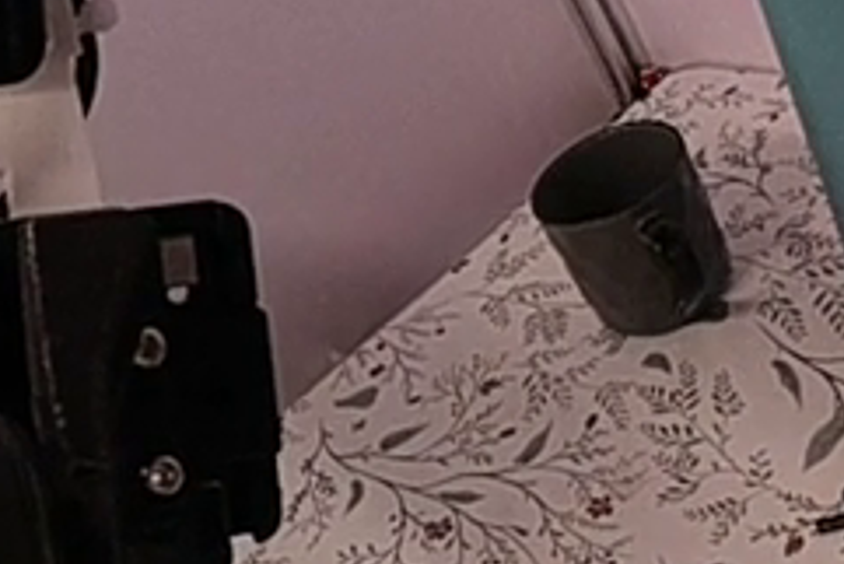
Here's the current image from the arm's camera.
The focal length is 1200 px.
### To find the dark cup near column 646, row 274 in a copy of this photo flipped top-to-bottom, should you look on the left or right?
Right.

### Which side edge of the image, right or left, would the dark cup near column 646, row 274 reach first if pushed sideways along the shortest route out?
Right.

